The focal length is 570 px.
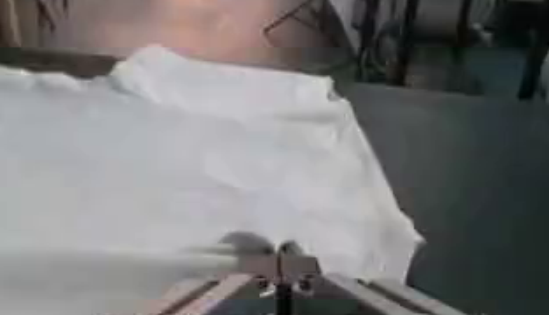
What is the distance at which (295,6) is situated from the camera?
4113 mm

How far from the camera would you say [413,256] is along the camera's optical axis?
12.28 inches

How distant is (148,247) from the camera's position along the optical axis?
0.298 meters

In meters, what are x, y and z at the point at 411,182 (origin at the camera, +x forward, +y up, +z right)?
(0.380, -0.016, 0.089)

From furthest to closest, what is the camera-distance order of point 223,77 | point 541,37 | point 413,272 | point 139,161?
1. point 541,37
2. point 223,77
3. point 139,161
4. point 413,272

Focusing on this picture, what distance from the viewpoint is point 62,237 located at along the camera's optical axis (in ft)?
0.987

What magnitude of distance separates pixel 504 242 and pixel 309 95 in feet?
0.697

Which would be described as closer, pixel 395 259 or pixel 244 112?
pixel 395 259

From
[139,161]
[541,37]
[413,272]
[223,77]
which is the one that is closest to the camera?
[413,272]

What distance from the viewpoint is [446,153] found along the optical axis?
42.1 centimetres

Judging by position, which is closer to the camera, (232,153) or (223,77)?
(232,153)

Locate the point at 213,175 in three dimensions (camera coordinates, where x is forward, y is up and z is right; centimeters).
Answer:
(36.7, -1.1, -4.0)

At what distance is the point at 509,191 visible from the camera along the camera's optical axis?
378 millimetres

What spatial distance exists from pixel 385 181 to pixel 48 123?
246 millimetres

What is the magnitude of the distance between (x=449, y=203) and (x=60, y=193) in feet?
0.777

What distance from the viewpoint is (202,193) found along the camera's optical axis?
34.7cm

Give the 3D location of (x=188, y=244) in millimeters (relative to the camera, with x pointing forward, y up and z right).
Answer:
(302, -45, -46)

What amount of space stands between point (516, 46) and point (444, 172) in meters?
3.710

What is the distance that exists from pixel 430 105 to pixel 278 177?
7.53 inches

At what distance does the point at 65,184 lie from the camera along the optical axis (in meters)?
0.347

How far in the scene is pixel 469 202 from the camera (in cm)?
36.4

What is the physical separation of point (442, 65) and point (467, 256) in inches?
122.74

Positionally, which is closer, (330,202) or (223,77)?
(330,202)
